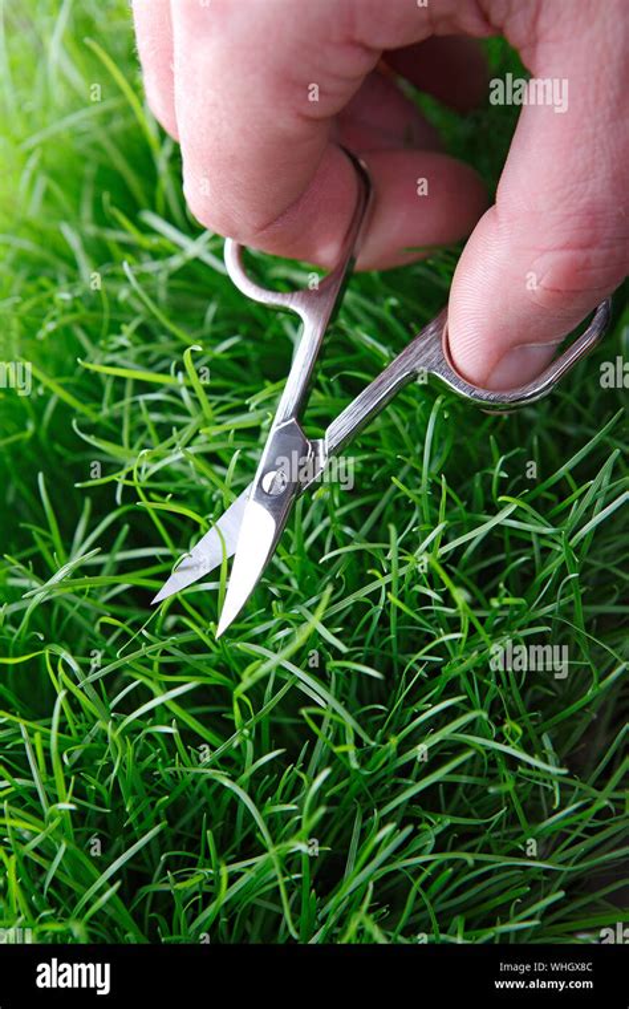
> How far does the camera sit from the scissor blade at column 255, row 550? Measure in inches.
Looks like 10 inches.
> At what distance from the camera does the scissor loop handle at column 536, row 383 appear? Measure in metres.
That's 0.25 metres.
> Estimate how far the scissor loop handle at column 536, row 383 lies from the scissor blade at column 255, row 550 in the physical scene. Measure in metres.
Around 0.05 metres.
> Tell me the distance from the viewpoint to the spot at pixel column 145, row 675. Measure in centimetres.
Roughly 25 centimetres.
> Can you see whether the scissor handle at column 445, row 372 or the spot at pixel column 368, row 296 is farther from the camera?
The spot at pixel column 368, row 296, I'd say.
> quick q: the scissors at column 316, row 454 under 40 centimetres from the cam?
Yes.
